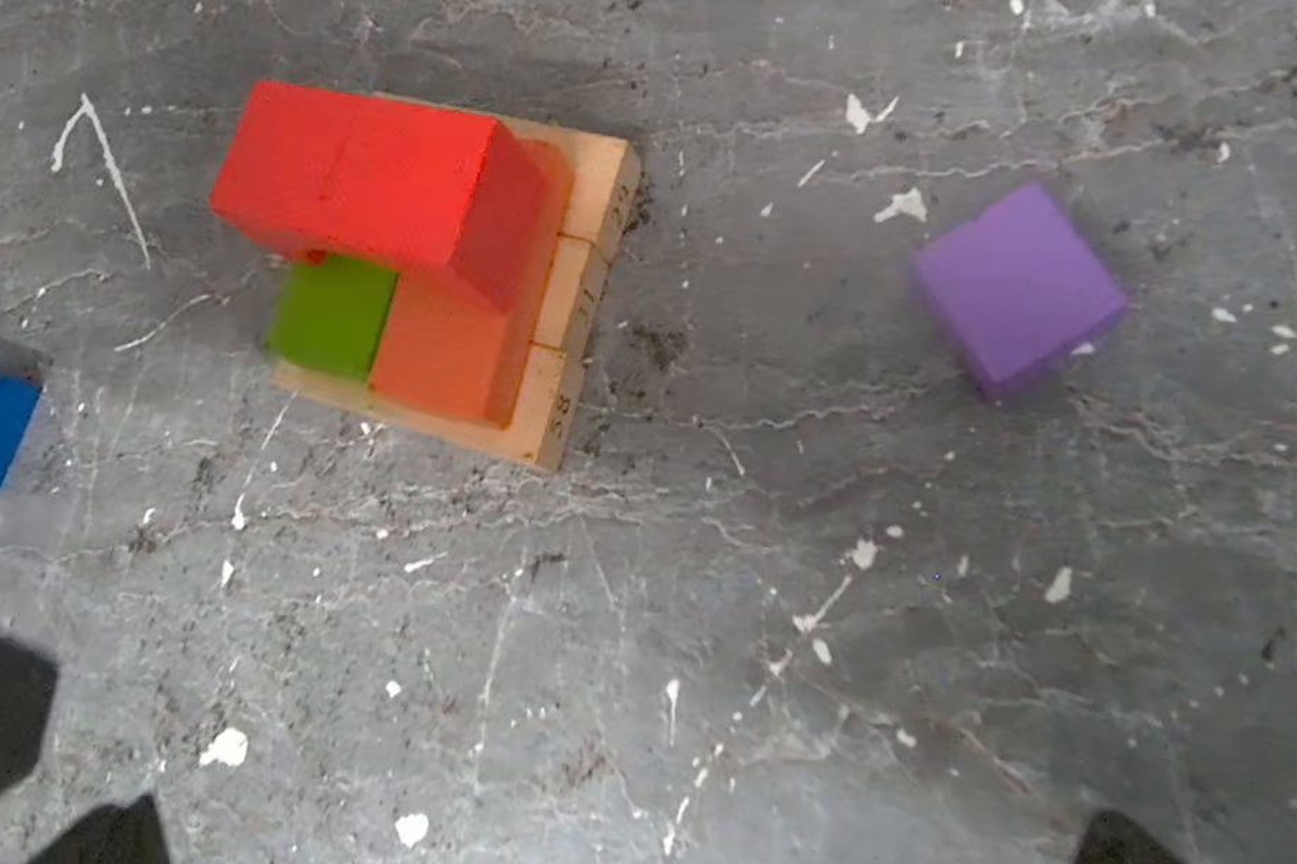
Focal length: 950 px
If a vertical crop line were drawn between the purple cube located at (1015, 280) and the red arch block located at (408, 185), which side, left or right, should you keep to retain the red arch block located at (408, 185)?
left
Scanning the picture left to right like English text, which would you reach first, the purple cube located at (1015, 280) or the red arch block located at (408, 185)?
the red arch block
